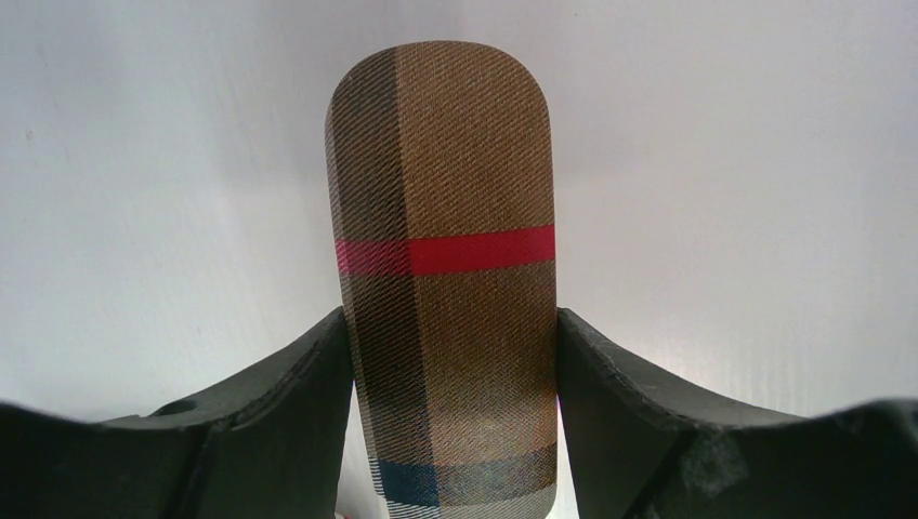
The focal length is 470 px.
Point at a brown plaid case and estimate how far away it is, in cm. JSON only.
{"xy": [437, 140], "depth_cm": 11.3}
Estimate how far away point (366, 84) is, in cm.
11.4
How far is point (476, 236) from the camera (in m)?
0.119
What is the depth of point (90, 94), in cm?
18.5
